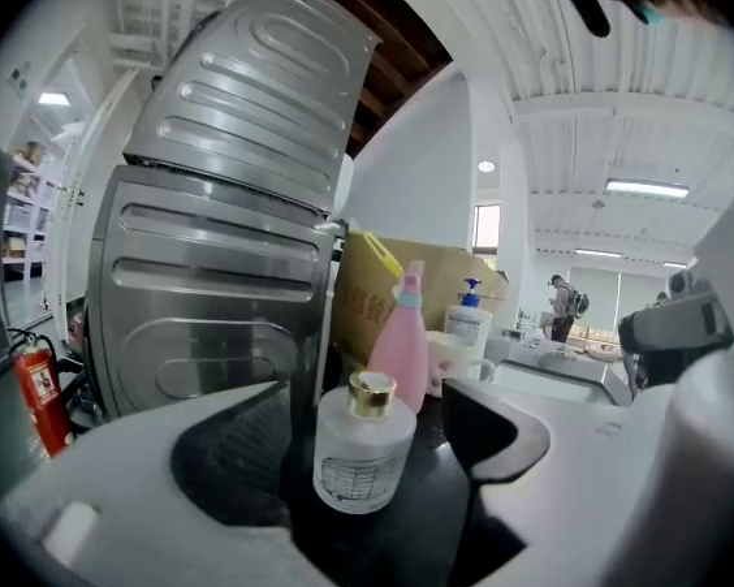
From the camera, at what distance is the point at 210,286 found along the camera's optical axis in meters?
0.329

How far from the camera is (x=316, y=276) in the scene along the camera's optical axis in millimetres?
488

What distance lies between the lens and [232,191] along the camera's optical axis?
0.321 meters

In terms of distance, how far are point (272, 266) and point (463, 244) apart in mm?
1008

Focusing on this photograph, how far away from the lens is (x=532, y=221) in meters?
3.567

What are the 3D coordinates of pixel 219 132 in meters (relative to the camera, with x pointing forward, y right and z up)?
(0.268, -0.297, 0.318)

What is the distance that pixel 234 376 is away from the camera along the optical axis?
1.240 feet

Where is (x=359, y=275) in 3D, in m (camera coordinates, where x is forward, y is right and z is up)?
(0.714, -0.026, 0.067)

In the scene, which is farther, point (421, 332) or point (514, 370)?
point (514, 370)

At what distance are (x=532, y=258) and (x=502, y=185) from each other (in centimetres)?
578.8

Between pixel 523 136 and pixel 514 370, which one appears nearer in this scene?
pixel 514 370

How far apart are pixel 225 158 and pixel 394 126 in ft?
5.808

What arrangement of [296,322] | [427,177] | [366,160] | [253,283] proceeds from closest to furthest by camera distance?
[253,283] < [296,322] < [427,177] < [366,160]

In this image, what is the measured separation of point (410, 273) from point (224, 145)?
0.436 meters

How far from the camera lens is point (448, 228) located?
3.614 ft

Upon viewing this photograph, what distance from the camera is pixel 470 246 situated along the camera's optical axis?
1055mm

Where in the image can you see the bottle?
(363,441)

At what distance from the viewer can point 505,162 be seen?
153.4 centimetres
